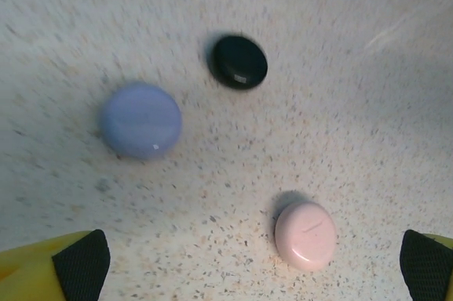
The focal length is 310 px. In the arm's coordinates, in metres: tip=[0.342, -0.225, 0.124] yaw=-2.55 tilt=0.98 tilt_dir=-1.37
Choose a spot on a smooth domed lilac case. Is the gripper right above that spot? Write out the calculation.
Smooth domed lilac case: at (141, 121)
Spot straight below the gripper: (162, 257)
Gap right in the picture ≈ -0.027 m
Gap up in the picture ≈ 0.077 m
Picture right, in the arm's axes = (cos(yaw), sin(yaw)) = (cos(-2.55), sin(-2.55)) = (-0.830, -0.558)
Picture up, in the arm's axes = (-sin(yaw), cos(yaw)) = (0.558, -0.830)
Move = gap right · picture right + gap up · picture up = -0.027 · (-0.830, -0.558) + 0.077 · (0.558, -0.830) = (0.065, -0.049) m
Target = tip + move = (0.342, -0.225) + (0.065, -0.049) = (0.407, -0.274) m
Length of the move = √(0.065² + (-0.049)²) = 0.081 m
Lined up (within 0.02 m)? 0.081 ≥ 0.02, so no
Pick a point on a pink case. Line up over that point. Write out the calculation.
Pink case: at (305, 235)
Spot straight below the gripper: (162, 257)
Gap right in the picture ≈ 0.094 m
Gap up in the picture ≈ 0.016 m
Picture right, in the arm's axes = (cos(yaw), sin(yaw)) = (cos(-2.55), sin(-2.55)) = (-0.830, -0.558)
Picture up, in the arm's axes = (-sin(yaw), cos(yaw)) = (0.558, -0.830)
Move = gap right · picture right + gap up · picture up = 0.094 · (-0.830, -0.558) + 0.016 · (0.558, -0.830) = (-0.069, -0.066) m
Target = tip + move = (0.342, -0.225) + (-0.069, -0.066) = (0.273, -0.291) m
Length of the move = √((-0.069)² + (-0.066)²) = 0.095 m
Lined up to begin with (within 0.02 m)? 0.095 ≥ 0.02, so no
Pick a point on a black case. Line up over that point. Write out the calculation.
Black case: at (240, 63)
Spot straight below the gripper: (162, 257)
Gap right in the picture ≈ 0.039 m
Gap up in the picture ≈ 0.142 m
Picture right, in the arm's axes = (cos(yaw), sin(yaw)) = (cos(-2.55), sin(-2.55)) = (-0.830, -0.558)
Picture up, in the arm's axes = (-sin(yaw), cos(yaw)) = (0.558, -0.830)
Move = gap right · picture right + gap up · picture up = 0.039 · (-0.830, -0.558) + 0.142 · (0.558, -0.830) = (0.047, -0.140) m
Target = tip + move = (0.342, -0.225) + (0.047, -0.140) = (0.389, -0.365) m
Length of the move = √(0.047² + (-0.140)²) = 0.148 m
Lined up to begin with (within 0.02 m)? 0.148 ≥ 0.02, so no
